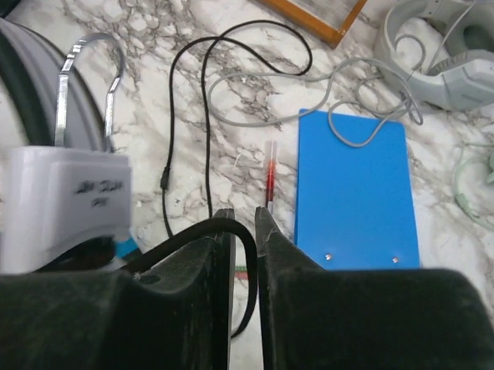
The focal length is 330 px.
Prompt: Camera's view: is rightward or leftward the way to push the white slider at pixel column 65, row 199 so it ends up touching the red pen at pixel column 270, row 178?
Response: Rightward

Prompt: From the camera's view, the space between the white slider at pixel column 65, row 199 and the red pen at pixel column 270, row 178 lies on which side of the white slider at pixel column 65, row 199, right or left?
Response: Right

